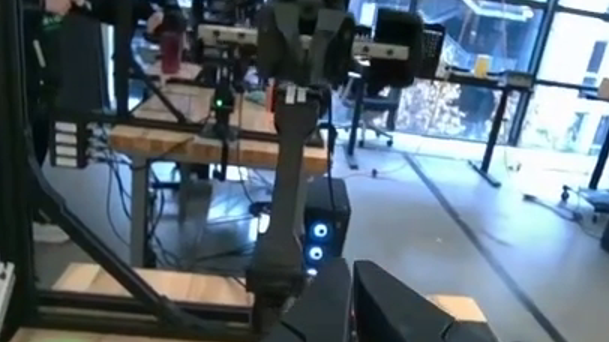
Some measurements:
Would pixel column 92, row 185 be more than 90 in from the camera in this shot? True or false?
False.
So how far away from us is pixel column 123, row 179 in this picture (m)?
1.884 m.
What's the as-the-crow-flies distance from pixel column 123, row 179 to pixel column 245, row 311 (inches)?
49.8 in.
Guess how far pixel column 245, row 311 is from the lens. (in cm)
78.4 cm.
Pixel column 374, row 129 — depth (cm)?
503.9 cm.
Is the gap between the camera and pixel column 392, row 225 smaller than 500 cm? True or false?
True.
